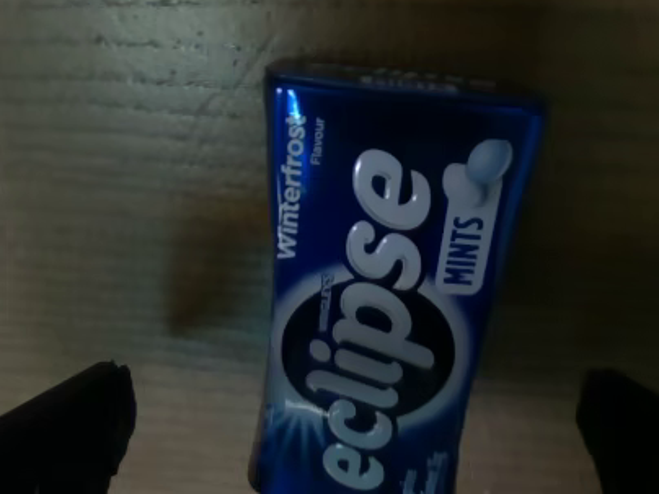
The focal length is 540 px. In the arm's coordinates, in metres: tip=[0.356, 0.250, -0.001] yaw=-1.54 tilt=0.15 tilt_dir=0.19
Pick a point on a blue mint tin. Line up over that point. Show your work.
Blue mint tin: pixel (398, 313)
Spot straight below the gripper: (364, 369)
Error right in the image ≈ 0.006 m
Error up in the image ≈ 0.022 m
Image right, in the arm's axes = (cos(yaw), sin(yaw)) = (cos(-1.54), sin(-1.54)) = (0.031, -1.000)
Image up, in the arm's axes = (-sin(yaw), cos(yaw)) = (1.000, 0.031)
Move = error right · image right + error up · image up = 0.006 · (0.031, -1.000) + 0.022 · (1.000, 0.031) = (0.022, -0.005) m
New position = tip + move = (0.356, 0.250) + (0.022, -0.005) = (0.378, 0.245) m
Length of the move = √(0.022² + (-0.005)²) = 0.023 m
Lined up to begin with (within 0.02 m)? 0.023 ≥ 0.02, so no
